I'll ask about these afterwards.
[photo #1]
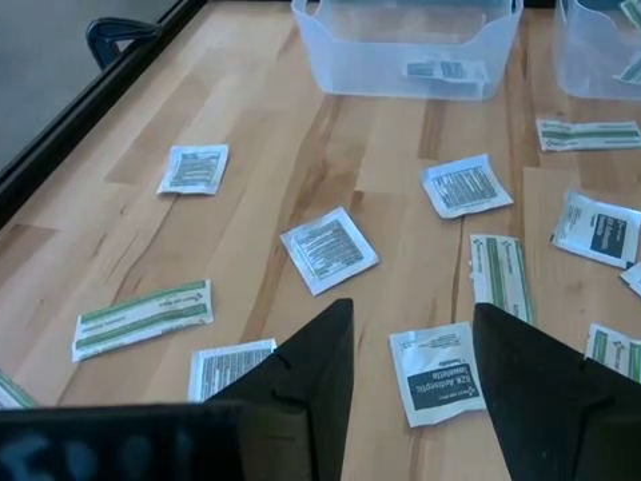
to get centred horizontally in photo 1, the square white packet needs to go left.
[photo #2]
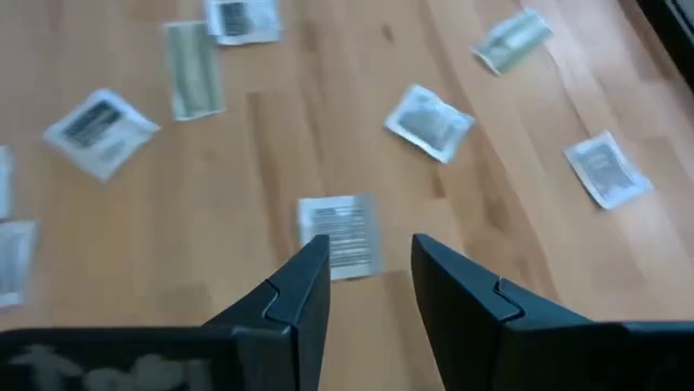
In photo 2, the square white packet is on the left.
